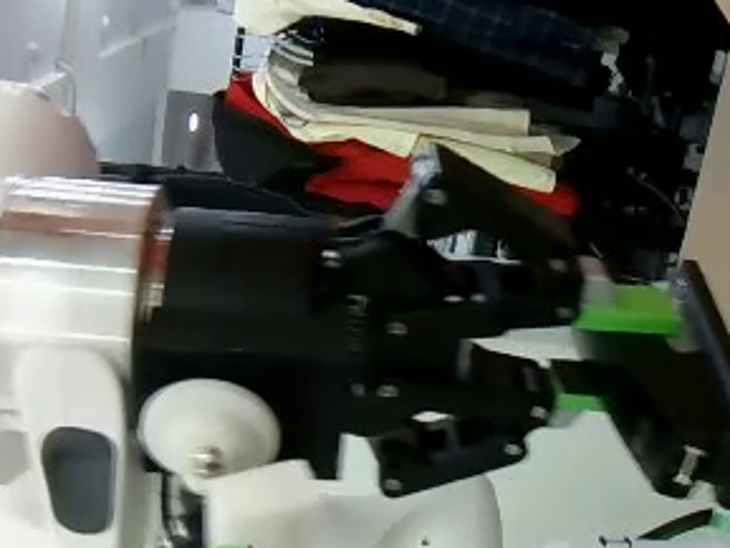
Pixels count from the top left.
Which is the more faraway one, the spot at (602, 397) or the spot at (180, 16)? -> The spot at (180, 16)
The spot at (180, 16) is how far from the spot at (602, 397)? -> About 17.4ft
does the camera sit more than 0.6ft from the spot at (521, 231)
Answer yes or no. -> Yes
